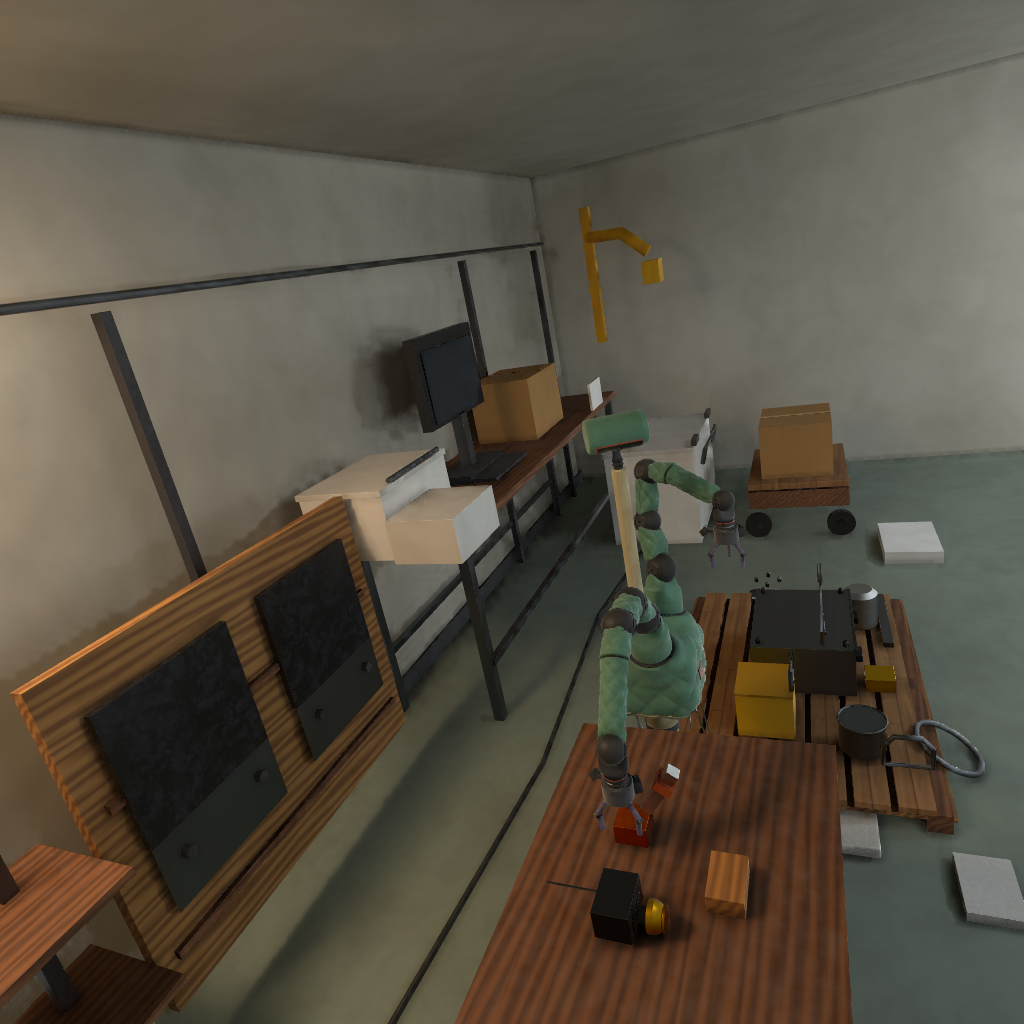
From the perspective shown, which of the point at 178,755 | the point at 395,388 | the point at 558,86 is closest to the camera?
the point at 178,755

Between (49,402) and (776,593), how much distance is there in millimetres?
3577

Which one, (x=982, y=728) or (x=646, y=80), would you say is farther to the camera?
(x=646, y=80)

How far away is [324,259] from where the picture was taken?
3871 mm

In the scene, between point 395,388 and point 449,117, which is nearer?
point 449,117

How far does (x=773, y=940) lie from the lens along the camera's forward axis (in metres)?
1.55

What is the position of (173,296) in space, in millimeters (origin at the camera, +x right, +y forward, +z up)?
(-1448, 2938, 922)

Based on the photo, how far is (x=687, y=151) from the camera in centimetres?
627.2

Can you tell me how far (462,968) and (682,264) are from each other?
19.923ft

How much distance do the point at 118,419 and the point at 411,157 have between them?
9.402 feet

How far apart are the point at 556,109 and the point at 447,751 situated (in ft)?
12.13

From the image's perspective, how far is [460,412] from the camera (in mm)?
4451

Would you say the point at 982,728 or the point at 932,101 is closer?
the point at 982,728

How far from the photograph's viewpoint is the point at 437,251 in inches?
199.50

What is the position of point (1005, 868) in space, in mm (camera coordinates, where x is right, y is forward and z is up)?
(1775, 2470, -1283)

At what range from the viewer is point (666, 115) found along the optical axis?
4887 millimetres

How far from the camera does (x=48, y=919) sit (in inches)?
75.19

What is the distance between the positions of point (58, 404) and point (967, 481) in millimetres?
6400

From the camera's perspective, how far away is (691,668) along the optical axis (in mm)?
2354

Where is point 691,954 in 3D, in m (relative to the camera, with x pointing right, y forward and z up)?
(0.407, 1.558, -1.004)

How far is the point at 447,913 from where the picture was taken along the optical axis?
9.116 feet

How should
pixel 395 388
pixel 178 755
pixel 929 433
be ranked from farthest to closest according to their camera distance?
pixel 929 433, pixel 395 388, pixel 178 755

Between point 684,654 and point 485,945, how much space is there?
4.514ft
